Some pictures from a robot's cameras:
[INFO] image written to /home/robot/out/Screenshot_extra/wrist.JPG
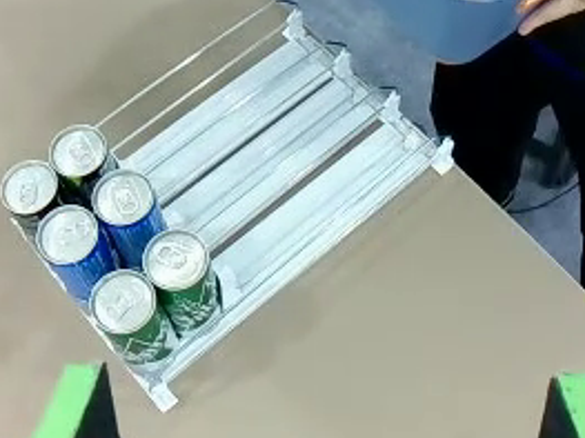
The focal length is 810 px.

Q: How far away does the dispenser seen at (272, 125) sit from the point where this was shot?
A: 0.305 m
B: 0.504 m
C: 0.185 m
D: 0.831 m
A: D
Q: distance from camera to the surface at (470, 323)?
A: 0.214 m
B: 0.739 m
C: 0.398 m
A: B
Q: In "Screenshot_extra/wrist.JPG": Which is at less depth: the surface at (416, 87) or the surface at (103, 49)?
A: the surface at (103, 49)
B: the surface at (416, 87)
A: A
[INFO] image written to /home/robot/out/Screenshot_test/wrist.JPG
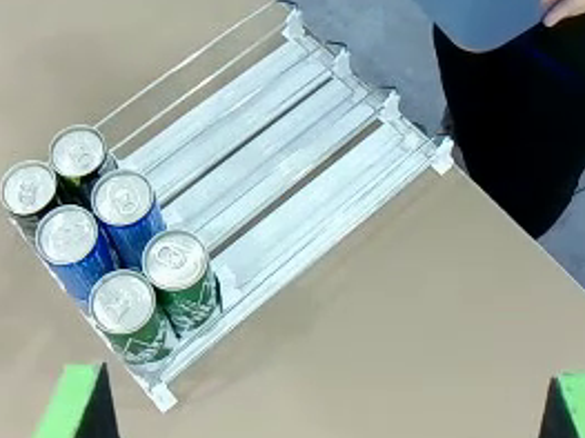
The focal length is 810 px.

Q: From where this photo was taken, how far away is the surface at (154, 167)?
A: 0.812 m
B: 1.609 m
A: A
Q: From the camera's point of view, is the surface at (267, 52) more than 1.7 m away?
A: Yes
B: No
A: B
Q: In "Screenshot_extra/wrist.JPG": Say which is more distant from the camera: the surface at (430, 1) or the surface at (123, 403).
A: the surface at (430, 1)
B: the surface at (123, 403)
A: B
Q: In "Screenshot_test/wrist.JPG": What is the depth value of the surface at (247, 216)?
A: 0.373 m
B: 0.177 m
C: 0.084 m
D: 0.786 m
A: D
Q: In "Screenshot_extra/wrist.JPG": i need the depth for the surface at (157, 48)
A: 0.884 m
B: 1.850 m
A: A
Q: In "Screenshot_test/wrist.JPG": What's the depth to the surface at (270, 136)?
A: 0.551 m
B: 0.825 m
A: B
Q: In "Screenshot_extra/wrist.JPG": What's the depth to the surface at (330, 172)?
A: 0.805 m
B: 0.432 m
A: A
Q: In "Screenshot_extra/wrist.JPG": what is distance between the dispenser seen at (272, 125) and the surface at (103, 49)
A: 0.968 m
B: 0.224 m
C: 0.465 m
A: B
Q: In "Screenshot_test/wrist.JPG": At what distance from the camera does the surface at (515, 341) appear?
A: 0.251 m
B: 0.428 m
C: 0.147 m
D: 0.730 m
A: D
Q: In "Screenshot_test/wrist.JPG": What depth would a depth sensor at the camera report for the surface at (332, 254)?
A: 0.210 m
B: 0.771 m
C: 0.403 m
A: B
